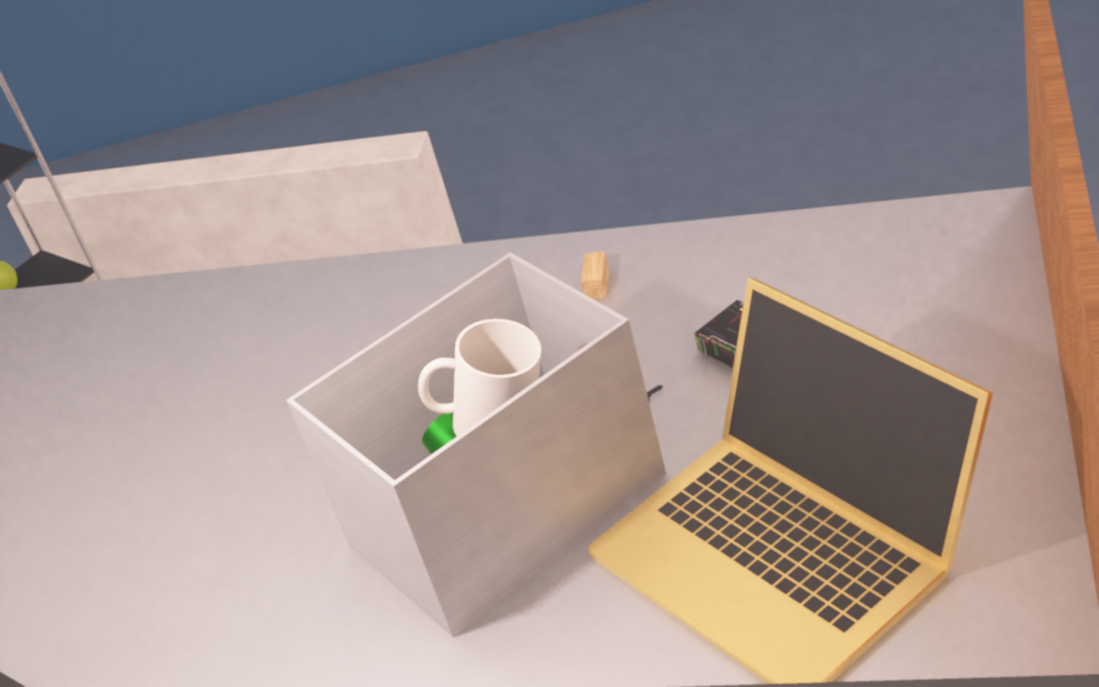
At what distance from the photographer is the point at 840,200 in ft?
10.99

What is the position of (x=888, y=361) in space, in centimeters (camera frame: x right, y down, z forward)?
(33.0, 1.8, 156.2)

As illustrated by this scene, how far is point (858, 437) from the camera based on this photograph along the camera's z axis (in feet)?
5.28

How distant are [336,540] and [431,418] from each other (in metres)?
0.17

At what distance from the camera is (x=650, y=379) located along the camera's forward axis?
1888 millimetres

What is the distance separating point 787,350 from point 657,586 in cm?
27.9

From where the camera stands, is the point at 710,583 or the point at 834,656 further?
the point at 710,583

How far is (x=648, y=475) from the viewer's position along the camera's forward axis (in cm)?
174.1

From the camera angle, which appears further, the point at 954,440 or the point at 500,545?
the point at 500,545

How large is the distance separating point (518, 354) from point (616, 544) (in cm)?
22.5

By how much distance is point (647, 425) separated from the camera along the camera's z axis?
170.7cm

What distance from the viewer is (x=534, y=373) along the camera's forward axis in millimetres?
1599

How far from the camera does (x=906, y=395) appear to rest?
1552 mm

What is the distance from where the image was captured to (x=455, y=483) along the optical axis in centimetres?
155.9

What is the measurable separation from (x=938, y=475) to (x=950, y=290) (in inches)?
16.21

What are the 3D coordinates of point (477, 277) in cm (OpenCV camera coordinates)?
(-7.8, -7.1, 174.0)

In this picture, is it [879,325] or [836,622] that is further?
[879,325]

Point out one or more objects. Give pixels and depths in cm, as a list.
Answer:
- mug [488,356]: 166.6 cm
- laptop [810,496]: 166.8 cm
